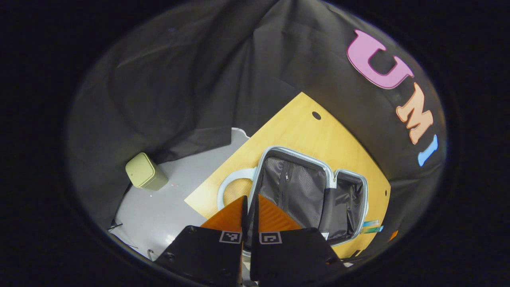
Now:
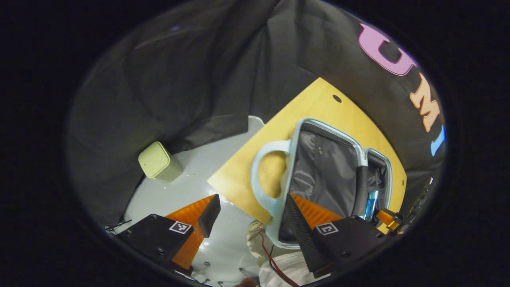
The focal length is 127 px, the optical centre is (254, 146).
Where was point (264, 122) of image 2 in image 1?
[247, 134]
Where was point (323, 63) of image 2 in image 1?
[307, 77]
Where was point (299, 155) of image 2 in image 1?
[264, 180]
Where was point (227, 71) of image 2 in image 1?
[210, 86]
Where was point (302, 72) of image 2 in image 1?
[284, 87]
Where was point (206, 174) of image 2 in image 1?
[190, 184]
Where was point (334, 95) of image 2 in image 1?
[313, 112]
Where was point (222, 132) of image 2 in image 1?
[205, 144]
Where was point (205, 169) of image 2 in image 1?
[189, 179]
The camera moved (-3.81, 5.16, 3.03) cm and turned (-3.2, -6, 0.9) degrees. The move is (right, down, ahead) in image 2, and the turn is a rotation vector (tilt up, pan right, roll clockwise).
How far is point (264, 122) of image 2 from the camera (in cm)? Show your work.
Match in image 1: (247, 134)
Lens distortion: small
Corrected for the turn = (247, 134) rotated by (3.2, 6, -0.9) degrees = (260, 127)
Shift in y = 127 - 122 = 5 px, too small to triangulate
Estimated depth: about 112.1 cm
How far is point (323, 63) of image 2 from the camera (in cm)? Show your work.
Match in image 1: (307, 77)
Lens distortion: too large to triangulate
Estimated depth: about 45.4 cm
